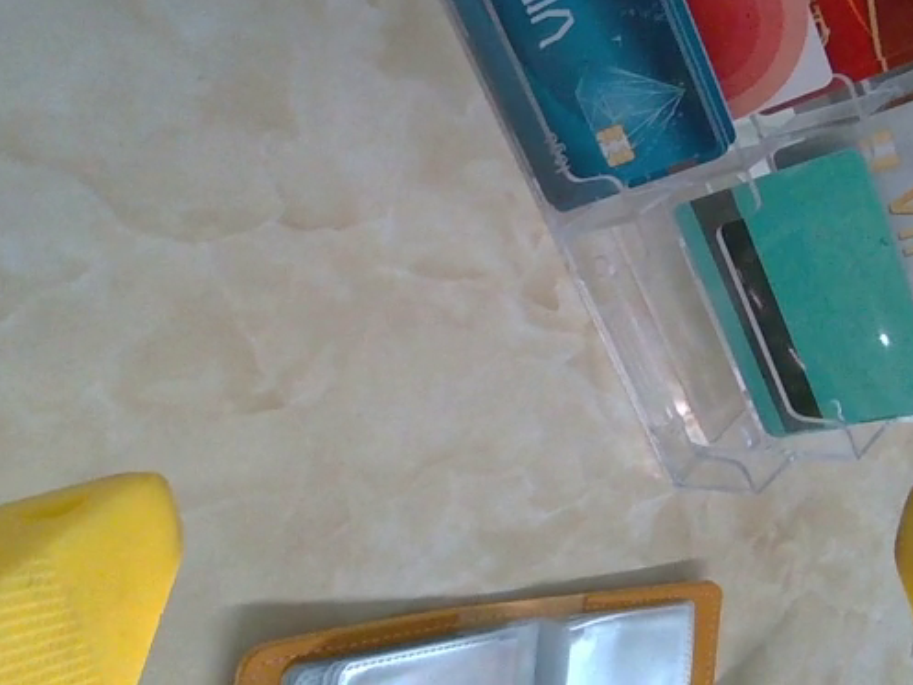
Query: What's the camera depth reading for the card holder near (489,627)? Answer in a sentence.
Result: That's 19.6 cm.
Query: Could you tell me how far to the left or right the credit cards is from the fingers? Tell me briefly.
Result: 1.4 cm to the right or so.
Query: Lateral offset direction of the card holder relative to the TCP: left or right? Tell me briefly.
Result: Left!
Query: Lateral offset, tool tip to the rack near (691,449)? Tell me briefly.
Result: Maybe 5.4 cm to the right.
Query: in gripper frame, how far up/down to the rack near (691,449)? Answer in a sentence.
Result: The TCP, moving up or down in the gripper's frame to center on the rack near (691,449), needs to go 10.0 cm down.
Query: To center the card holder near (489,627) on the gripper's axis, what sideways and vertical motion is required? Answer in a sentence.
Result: Move the gripper 1.3 cm to the left and 10.6 cm down.
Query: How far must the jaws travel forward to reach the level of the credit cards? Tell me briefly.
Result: Estimated 13.1 cm.
